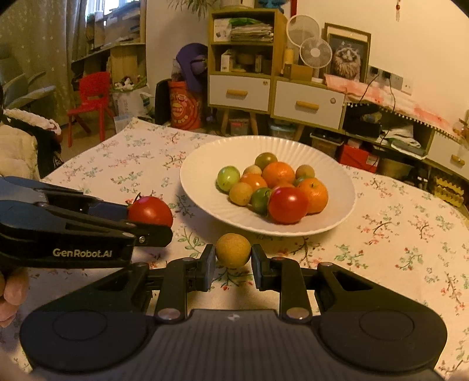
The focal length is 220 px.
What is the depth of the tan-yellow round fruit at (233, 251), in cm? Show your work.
Real span ≈ 2.3 cm
Endpoints: (233, 233), (233, 269)
Span in the image = 269 - 233 = 36 px
Distance from the camera = focal length * real span / span in the image = 220 * 2.3 / 36 = 14.1 cm
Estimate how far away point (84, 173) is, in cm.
31.6
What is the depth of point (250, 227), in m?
0.172
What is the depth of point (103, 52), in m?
1.276
